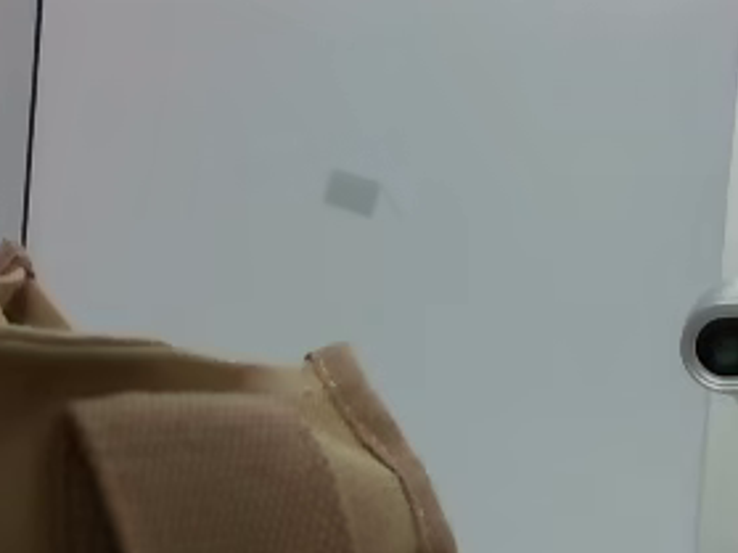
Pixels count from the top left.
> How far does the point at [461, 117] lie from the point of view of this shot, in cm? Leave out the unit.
87
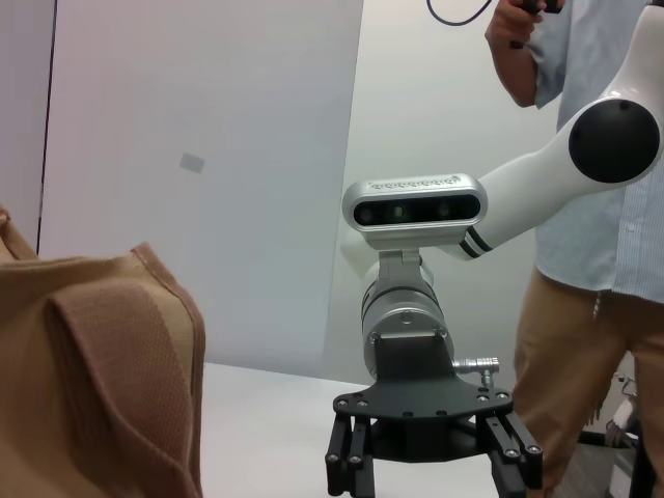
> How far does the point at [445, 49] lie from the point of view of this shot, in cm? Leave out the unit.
190
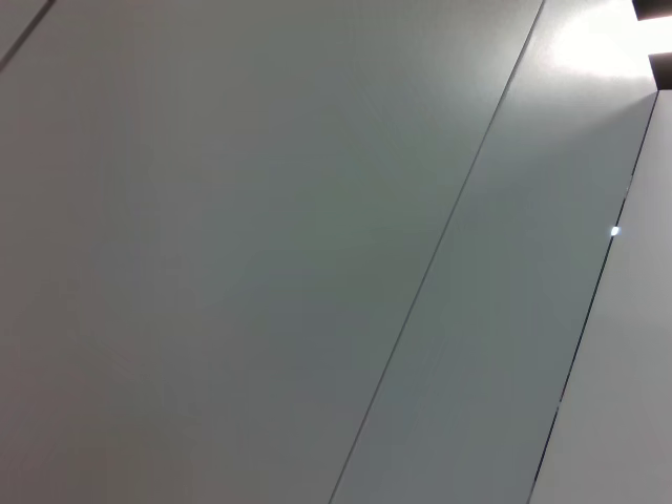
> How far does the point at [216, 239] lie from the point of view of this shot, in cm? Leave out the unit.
43
